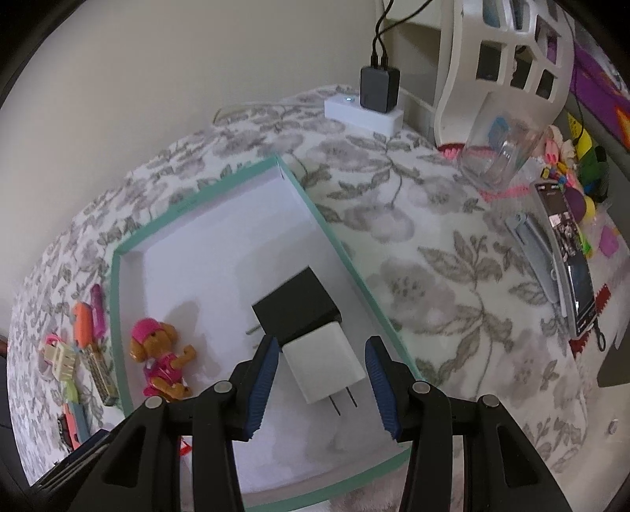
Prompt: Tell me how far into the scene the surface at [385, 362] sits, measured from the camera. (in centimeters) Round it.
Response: 9 cm.

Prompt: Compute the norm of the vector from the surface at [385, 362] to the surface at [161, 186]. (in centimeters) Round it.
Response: 38 cm.

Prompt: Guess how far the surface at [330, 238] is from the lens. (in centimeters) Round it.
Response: 19 cm.

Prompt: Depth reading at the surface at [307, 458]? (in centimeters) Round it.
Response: 14 cm.

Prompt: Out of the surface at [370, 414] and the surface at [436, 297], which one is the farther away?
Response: The surface at [436, 297].

